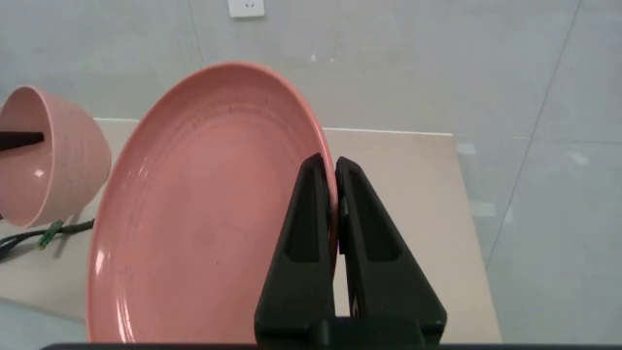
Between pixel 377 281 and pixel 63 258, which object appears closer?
pixel 377 281

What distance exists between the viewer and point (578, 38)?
522 mm

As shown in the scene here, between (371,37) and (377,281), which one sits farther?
(371,37)

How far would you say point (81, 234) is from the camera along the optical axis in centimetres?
53.2

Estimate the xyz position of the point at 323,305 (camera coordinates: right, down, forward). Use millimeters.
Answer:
(3, 27, 66)

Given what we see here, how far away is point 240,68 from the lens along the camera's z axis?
5.82 inches

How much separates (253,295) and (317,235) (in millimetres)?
70

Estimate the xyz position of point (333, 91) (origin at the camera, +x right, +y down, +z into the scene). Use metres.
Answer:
(0.059, -0.184, 0.704)

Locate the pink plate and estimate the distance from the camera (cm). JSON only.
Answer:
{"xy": [203, 214], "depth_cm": 16.3}

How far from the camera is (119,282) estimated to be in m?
0.169

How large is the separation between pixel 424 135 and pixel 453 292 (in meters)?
0.394

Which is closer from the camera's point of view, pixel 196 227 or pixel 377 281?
pixel 377 281

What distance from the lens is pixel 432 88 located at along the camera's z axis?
0.637 meters

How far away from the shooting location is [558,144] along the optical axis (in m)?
0.633

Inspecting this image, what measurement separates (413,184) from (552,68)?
1.067ft

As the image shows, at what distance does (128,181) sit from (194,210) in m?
0.047

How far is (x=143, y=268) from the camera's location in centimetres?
17.0

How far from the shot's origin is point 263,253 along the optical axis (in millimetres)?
140
